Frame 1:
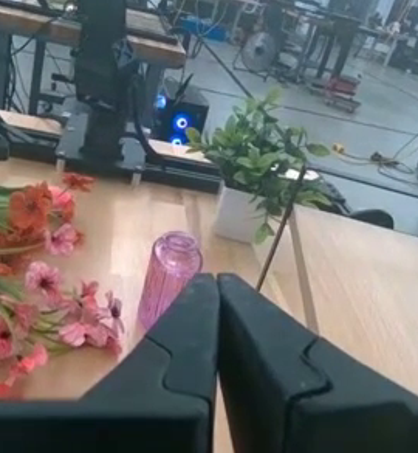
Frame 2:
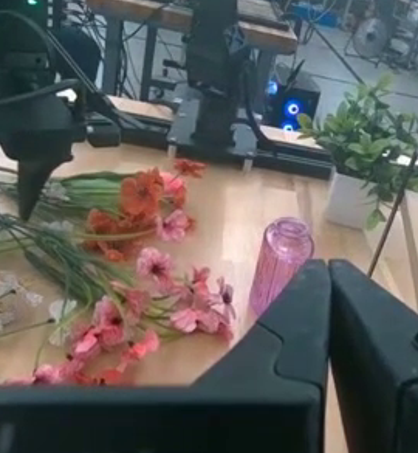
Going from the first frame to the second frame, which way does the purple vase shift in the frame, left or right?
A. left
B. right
B
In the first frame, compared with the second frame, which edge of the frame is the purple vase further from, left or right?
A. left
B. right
B
